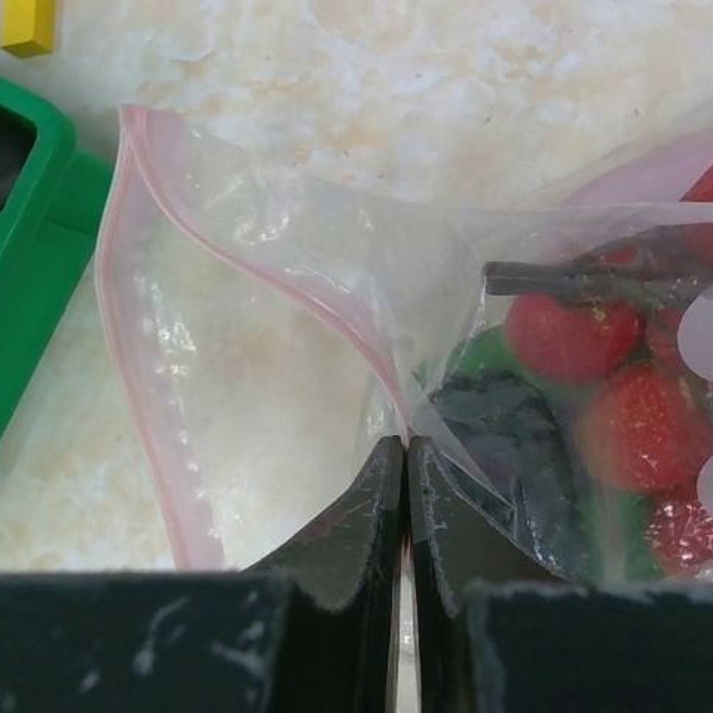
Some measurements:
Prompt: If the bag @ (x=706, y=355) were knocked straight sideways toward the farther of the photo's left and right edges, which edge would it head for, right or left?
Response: Left

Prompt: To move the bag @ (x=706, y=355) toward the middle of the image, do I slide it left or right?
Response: Left

